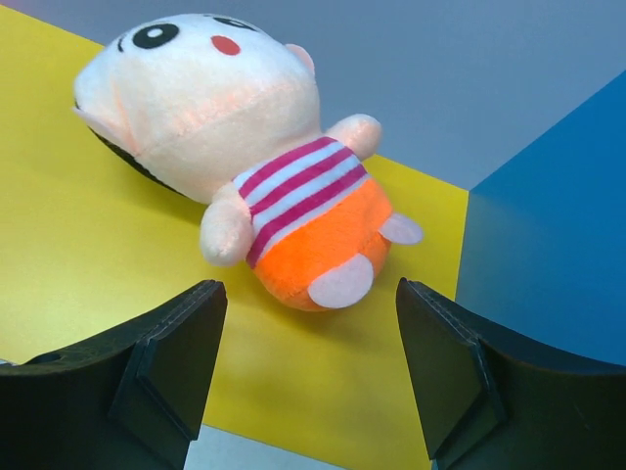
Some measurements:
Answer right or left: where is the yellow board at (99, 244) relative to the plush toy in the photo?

left

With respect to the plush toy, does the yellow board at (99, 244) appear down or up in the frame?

down

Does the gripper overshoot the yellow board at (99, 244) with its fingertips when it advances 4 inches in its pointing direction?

Yes.

